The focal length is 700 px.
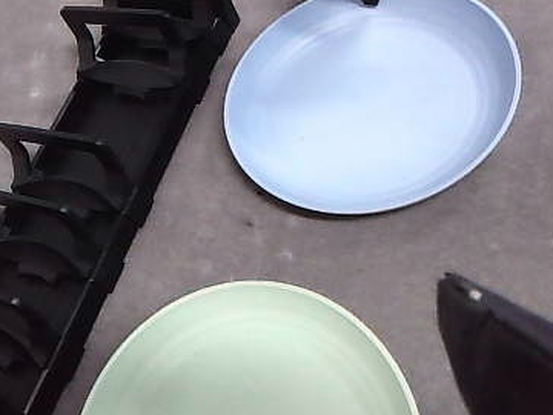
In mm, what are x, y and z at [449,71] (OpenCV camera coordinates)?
(119, -95, 494)

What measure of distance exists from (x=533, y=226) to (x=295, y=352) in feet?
0.517

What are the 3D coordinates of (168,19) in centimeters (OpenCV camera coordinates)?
(-8.0, -13.9, 50.3)

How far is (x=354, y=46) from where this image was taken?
1.732 feet

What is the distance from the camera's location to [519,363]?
9.3 cm

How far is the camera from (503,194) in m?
0.443

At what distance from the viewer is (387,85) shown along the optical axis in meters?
0.502

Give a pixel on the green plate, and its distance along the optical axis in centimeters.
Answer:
(248, 412), 41.6 centimeters

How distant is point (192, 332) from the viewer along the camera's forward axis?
0.439 metres

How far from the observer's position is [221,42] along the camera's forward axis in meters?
0.564

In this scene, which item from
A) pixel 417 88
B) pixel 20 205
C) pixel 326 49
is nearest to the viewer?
pixel 20 205

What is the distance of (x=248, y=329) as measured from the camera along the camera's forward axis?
0.434m

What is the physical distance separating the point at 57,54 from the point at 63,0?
0.237 ft

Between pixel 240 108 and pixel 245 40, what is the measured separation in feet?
0.270

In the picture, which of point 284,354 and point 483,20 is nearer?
point 284,354

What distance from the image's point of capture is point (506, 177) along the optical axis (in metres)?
0.448

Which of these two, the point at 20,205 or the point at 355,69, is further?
the point at 355,69

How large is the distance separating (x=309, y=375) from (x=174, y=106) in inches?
8.99
